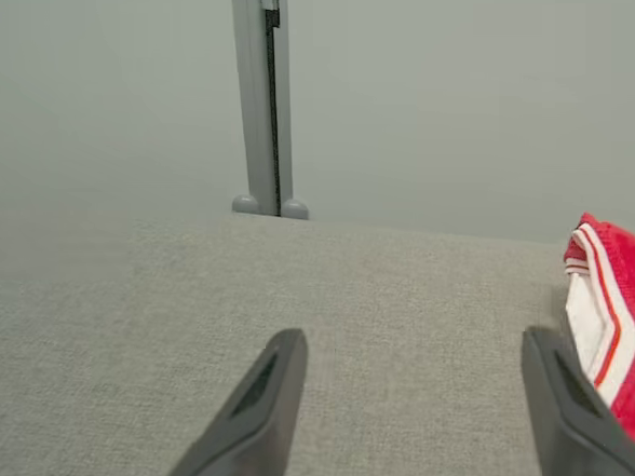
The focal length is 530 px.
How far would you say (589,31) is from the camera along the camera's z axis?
0.66 metres

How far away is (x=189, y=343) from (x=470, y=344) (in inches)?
6.23

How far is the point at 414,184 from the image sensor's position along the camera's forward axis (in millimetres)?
795

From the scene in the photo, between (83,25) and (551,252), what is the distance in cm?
67.3

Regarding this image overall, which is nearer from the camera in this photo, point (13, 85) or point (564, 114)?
point (564, 114)

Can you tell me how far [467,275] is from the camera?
0.38 meters

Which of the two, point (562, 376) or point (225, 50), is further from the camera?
point (225, 50)

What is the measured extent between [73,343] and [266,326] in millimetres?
99

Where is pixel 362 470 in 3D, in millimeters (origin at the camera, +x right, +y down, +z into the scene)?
(18, 101, 224)

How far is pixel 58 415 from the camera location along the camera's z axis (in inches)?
10.03

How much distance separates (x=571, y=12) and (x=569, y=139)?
161 millimetres

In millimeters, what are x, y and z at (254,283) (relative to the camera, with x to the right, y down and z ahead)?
(-41, 30, 363)

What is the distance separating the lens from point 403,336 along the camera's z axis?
1.014 feet

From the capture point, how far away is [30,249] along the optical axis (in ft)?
1.30

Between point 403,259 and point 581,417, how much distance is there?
33.2 centimetres

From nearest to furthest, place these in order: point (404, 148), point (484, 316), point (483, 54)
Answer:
point (484, 316) < point (483, 54) < point (404, 148)

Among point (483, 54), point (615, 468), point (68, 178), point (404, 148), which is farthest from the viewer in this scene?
point (68, 178)

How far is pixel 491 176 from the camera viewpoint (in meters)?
0.77

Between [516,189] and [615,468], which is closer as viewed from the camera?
[615,468]

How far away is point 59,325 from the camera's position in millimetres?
315

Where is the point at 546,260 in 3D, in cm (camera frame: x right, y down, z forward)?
(18.4, 1.7, 41.3)

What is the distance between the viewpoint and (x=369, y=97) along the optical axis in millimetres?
752

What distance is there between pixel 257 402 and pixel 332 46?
0.70 metres
